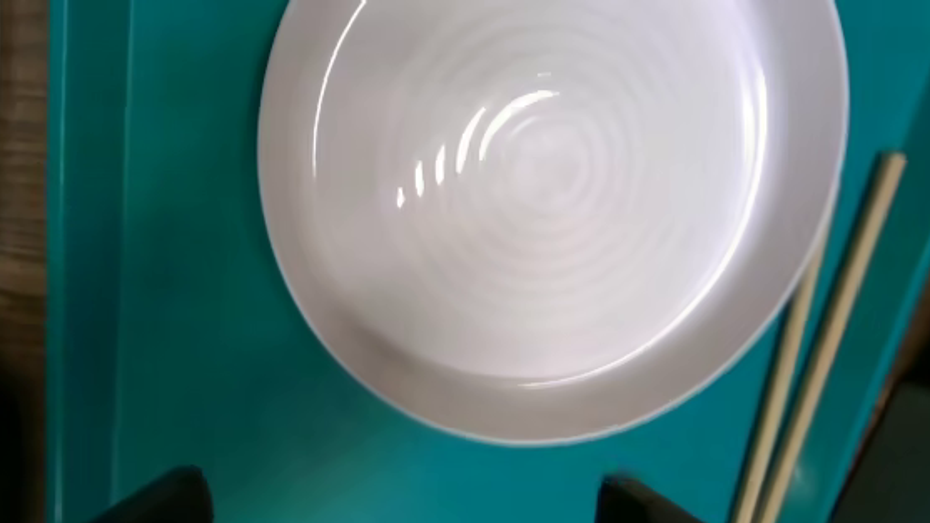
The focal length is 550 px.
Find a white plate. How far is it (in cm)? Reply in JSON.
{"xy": [550, 164], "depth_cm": 18.0}
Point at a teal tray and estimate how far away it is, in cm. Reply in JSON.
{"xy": [379, 510], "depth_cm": 21.0}
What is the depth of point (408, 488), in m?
0.21
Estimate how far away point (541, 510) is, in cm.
22.0
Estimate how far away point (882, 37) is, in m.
0.19
